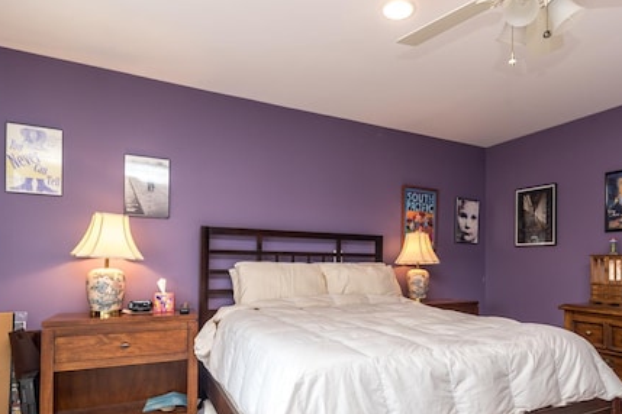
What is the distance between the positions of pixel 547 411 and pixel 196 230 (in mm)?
2817

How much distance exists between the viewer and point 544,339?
187cm

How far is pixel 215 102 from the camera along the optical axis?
382 cm

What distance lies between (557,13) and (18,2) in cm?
277

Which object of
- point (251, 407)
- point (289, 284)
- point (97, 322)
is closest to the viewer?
point (251, 407)

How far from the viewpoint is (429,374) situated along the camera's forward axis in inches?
63.5

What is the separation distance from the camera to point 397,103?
150 inches

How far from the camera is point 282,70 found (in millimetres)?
3304

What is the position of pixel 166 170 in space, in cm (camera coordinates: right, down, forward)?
(-111, -28, 360)

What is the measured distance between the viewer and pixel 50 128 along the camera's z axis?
332cm

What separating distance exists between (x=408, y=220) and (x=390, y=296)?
1126mm

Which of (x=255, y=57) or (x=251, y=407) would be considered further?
(x=255, y=57)

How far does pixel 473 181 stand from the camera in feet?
16.2

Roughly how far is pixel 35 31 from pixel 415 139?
327 cm

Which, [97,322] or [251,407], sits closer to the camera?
[251,407]

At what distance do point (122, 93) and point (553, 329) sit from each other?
132 inches

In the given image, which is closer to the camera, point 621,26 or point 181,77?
point 621,26

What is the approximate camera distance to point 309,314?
8.96 feet

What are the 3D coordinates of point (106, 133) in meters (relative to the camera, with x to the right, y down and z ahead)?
(-1.48, -0.53, 3.47)

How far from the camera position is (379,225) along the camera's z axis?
4.33m

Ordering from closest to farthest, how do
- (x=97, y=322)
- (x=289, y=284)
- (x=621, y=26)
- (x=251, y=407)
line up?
1. (x=251, y=407)
2. (x=621, y=26)
3. (x=97, y=322)
4. (x=289, y=284)

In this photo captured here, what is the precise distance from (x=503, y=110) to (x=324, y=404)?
3.32m

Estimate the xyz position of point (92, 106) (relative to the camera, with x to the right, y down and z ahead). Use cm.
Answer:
(-156, -72, 344)
